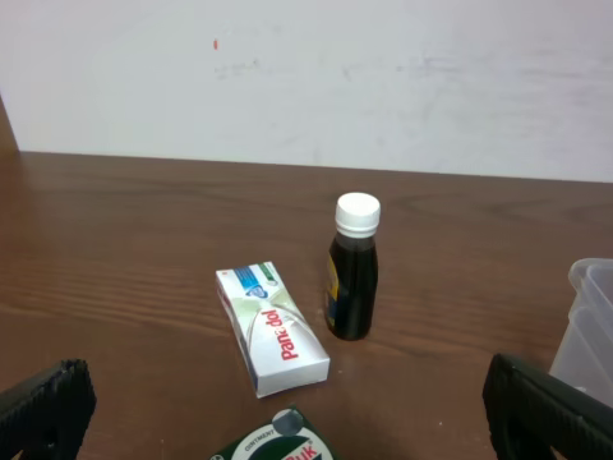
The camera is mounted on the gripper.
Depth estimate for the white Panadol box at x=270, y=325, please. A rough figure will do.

Depth: 29 cm.

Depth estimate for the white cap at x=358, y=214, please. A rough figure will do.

Depth: 27 cm.

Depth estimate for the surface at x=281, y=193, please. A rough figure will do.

Depth: 54 cm.

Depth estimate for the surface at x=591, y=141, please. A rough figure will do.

Depth: 55 cm.

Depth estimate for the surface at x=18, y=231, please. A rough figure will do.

Depth: 44 cm.

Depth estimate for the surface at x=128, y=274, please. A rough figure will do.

Depth: 39 cm.

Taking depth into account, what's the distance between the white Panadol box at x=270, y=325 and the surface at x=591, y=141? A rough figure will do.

Looks like 50 cm.

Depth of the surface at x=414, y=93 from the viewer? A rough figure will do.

53 cm or so.

